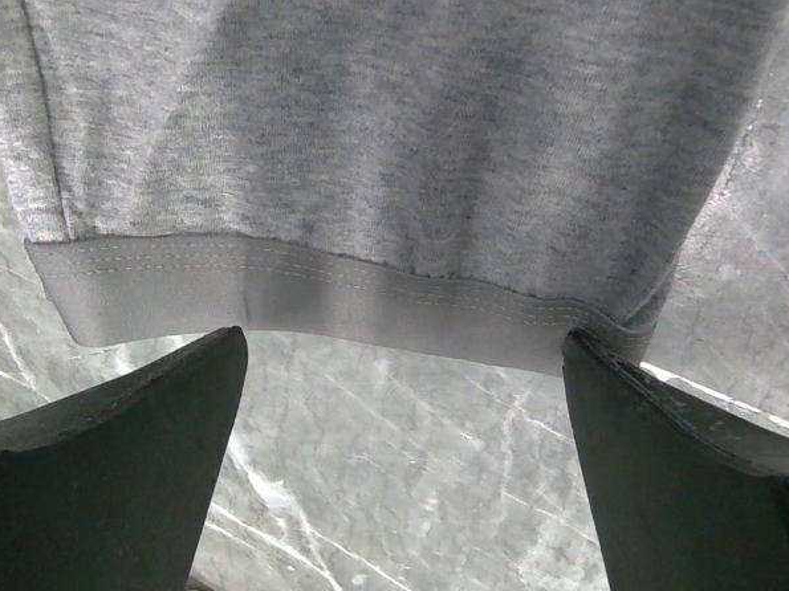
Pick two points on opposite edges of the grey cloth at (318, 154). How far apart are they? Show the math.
True span: about 17.1 cm
Opposite edges: (3, 154), (727, 154)
Span in pixels = 727 - 3 = 724 px
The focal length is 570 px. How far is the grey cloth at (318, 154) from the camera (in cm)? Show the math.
Distance from the camera = focal length * true span / span in pixels = 570 * 17.1 / 724 = 13.5 cm
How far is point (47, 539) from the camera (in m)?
0.072
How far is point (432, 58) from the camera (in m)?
0.119
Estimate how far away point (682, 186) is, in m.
0.124
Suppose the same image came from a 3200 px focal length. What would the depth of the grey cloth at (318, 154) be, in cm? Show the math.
Distance from the camera = focal length * true span / span in pixels = 3200 * 17.1 / 724 = 75.6 cm
